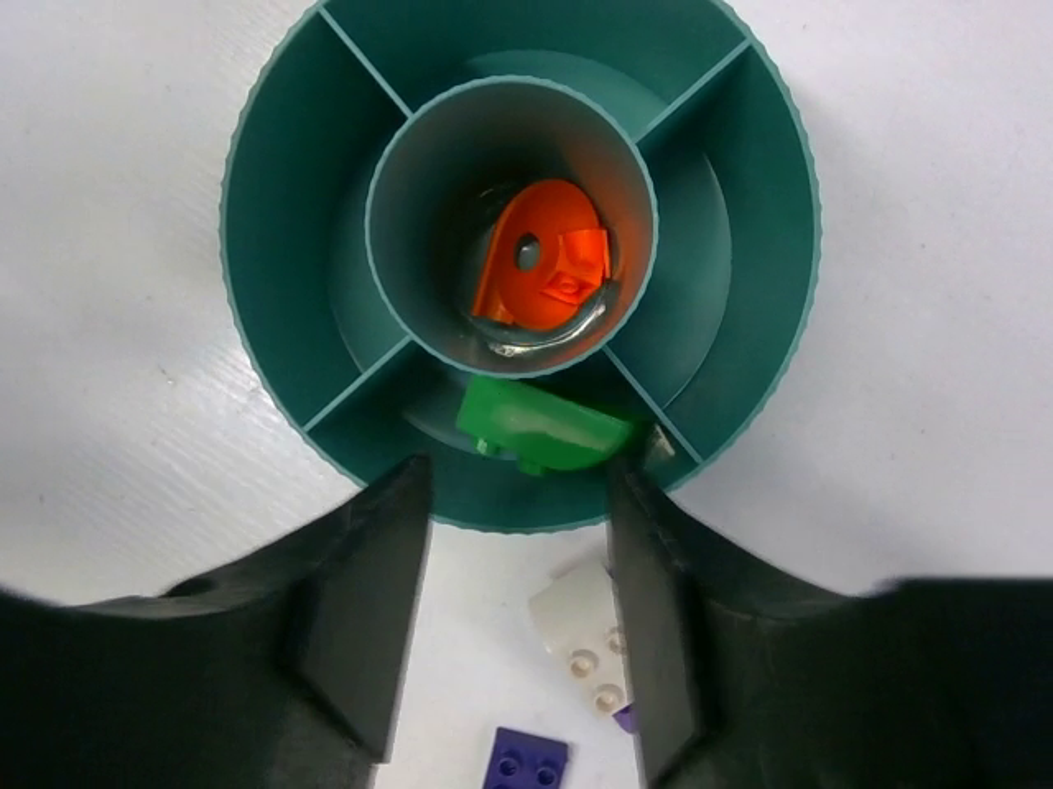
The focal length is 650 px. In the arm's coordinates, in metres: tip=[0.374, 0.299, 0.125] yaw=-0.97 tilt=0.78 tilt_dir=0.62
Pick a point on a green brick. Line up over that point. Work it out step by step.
Green brick: at (543, 424)
Where the gripper would land: (527, 438)
Gap right in the picture ≈ 0.005 m
Gap up in the picture ≈ 0.004 m
Picture right, in the arm's axes = (cos(yaw), sin(yaw)) = (cos(-0.97), sin(-0.97)) = (0.565, -0.825)
Picture up, in the arm's axes = (-sin(yaw), cos(yaw)) = (0.825, 0.565)
Move = gap right · picture right + gap up · picture up = 0.005 · (0.565, -0.825) + 0.004 · (0.825, 0.565) = (0.006, -0.002) m
Goal = tip + move = (0.374, 0.299) + (0.006, -0.002) = (0.380, 0.297) m
Distance to move = √(0.006² + (-0.002)²) = 0.006 m
Lined up before the move (within 0.02 m)? 0.006 < 0.02, so yes
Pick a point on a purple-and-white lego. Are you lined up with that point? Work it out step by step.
Purple-and-white lego: at (576, 632)
Where the gripper would land: (527, 438)
Gap right in the picture ≈ 0.016 m
Gap up in the picture ≈ -0.076 m
Picture right, in the arm's axes = (cos(yaw), sin(yaw)) = (cos(-0.97), sin(-0.97)) = (0.565, -0.825)
Picture up, in the arm's axes = (-sin(yaw), cos(yaw)) = (0.825, 0.565)
Move = gap right · picture right + gap up · picture up = 0.016 · (0.565, -0.825) + (-0.076) · (0.825, 0.565) = (-0.054, -0.056) m
Goal = tip + move = (0.374, 0.299) + (-0.054, -0.056) = (0.320, 0.243) m
Distance to move = √((-0.054)² + (-0.056)²) = 0.078 m
Lined up (within 0.02 m)? 0.078 ≥ 0.02, so no
